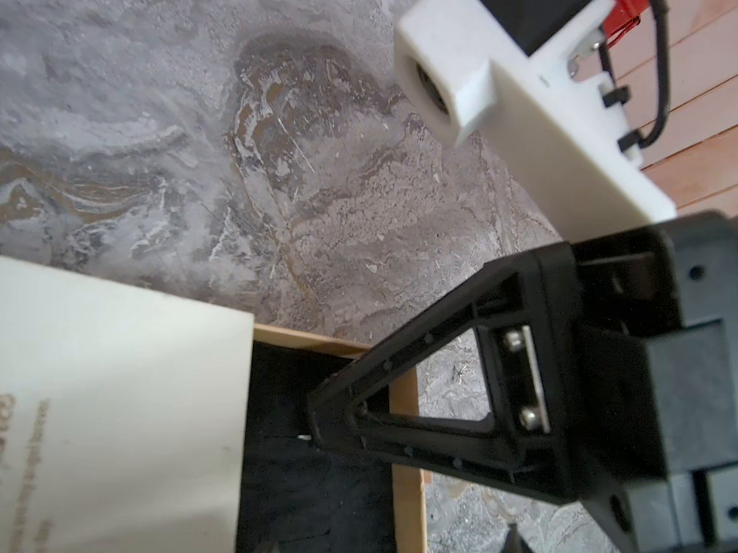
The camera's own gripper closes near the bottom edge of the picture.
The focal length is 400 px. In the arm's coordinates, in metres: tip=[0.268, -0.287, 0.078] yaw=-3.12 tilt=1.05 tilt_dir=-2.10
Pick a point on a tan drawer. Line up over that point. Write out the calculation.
Tan drawer: pixel (407, 516)
Spot straight below the gripper: (267, 531)
Offset right in the picture ≈ 0.043 m
Offset up in the picture ≈ 0.004 m
Picture right, in the arm's axes = (cos(yaw), sin(yaw)) = (cos(-3.12), sin(-3.12)) = (-1.000, -0.022)
Picture up, in the arm's axes = (-sin(yaw), cos(yaw)) = (0.022, -1.000)
Move = offset right · picture right + offset up · picture up = 0.043 · (-1.000, -0.022) + 0.004 · (0.022, -1.000) = (-0.043, -0.005) m
New position = tip + move = (0.268, -0.287) + (-0.043, -0.005) = (0.225, -0.292) m
Length of the move = √((-0.043)² + (-0.005)²) = 0.043 m
Lined up before the move (within 0.02 m)? 0.043 ≥ 0.02, so no
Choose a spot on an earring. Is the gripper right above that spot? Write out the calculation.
Earring: pixel (304, 437)
Spot straight below the gripper: (267, 531)
Offset right in the picture ≈ -0.001 m
Offset up in the picture ≈ 0.028 m
Picture right, in the arm's axes = (cos(yaw), sin(yaw)) = (cos(-3.12), sin(-3.12)) = (-1.000, -0.022)
Picture up, in the arm's axes = (-sin(yaw), cos(yaw)) = (0.022, -1.000)
Move = offset right · picture right + offset up · picture up = -0.001 · (-1.000, -0.022) + 0.028 · (0.022, -1.000) = (0.002, -0.028) m
New position = tip + move = (0.268, -0.287) + (0.002, -0.028) = (0.270, -0.315) m
Length of the move = √(0.002² + (-0.028)²) = 0.028 m
Lined up (within 0.02 m)? 0.028 ≥ 0.02, so no
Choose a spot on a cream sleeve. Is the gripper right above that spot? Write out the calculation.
Cream sleeve: pixel (47, 423)
Spot straight below the gripper: (267, 531)
Offset right in the picture ≈ -0.068 m
Offset up in the picture ≈ 0.024 m
Picture right, in the arm's axes = (cos(yaw), sin(yaw)) = (cos(-3.12), sin(-3.12)) = (-1.000, -0.022)
Picture up, in the arm's axes = (-sin(yaw), cos(yaw)) = (0.022, -1.000)
Move = offset right · picture right + offset up · picture up = -0.068 · (-1.000, -0.022) + 0.024 · (0.022, -1.000) = (0.069, -0.023) m
New position = tip + move = (0.268, -0.287) + (0.069, -0.023) = (0.337, -0.310) m
Length of the move = √(0.069² + (-0.023)²) = 0.073 m
Lined up (within 0.02 m)? 0.073 ≥ 0.02, so no
